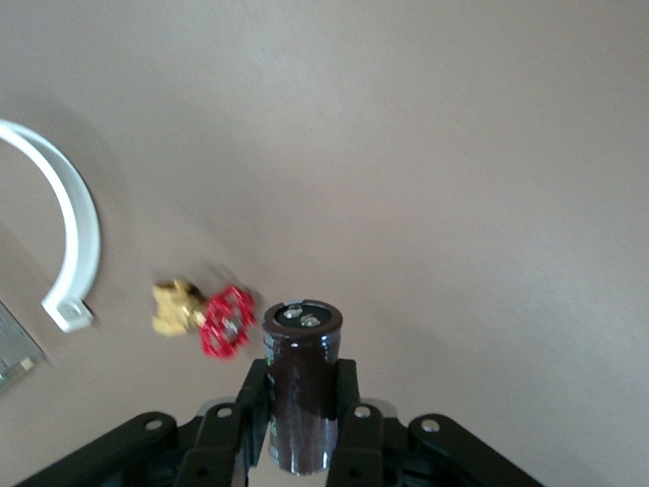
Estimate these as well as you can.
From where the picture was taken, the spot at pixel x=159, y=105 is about 27.8 cm away.
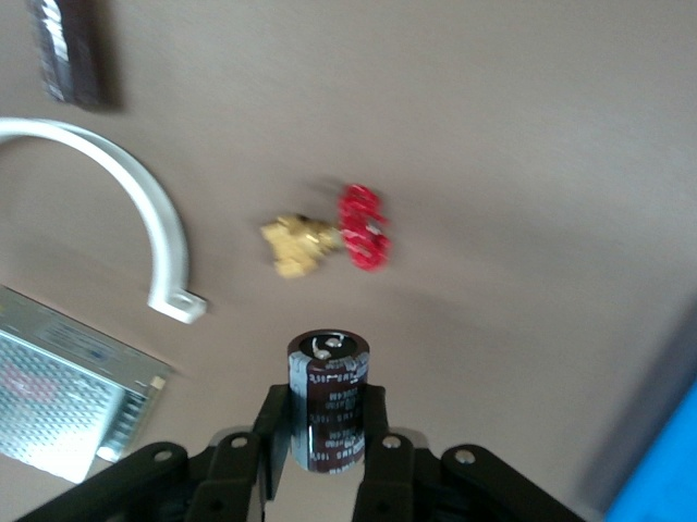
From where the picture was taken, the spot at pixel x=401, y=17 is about 23.8 cm away.
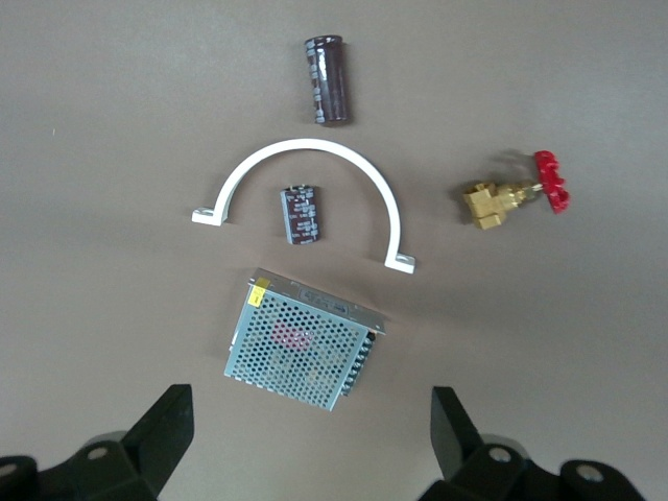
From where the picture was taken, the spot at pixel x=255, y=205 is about 36.5 cm away.
